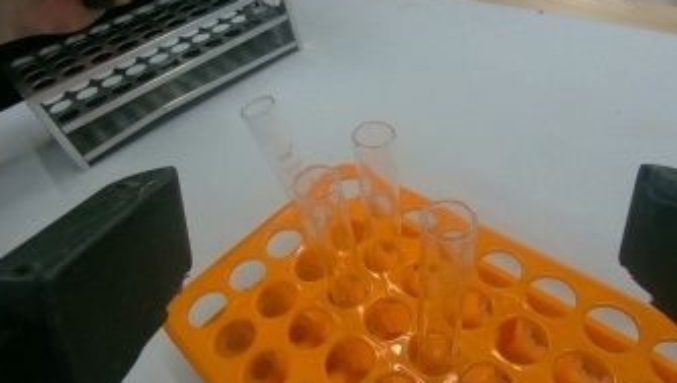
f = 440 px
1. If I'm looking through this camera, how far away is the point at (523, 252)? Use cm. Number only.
18.0
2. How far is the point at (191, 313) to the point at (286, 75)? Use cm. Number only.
28.1
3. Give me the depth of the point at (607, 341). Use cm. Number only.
15.0
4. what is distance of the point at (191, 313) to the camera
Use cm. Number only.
22.4
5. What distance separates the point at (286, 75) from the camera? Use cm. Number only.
44.2
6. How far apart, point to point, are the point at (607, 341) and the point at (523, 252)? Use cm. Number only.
4.5
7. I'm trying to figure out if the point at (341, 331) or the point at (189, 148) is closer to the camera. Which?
point at (341, 331)
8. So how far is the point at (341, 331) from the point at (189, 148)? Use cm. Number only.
26.1
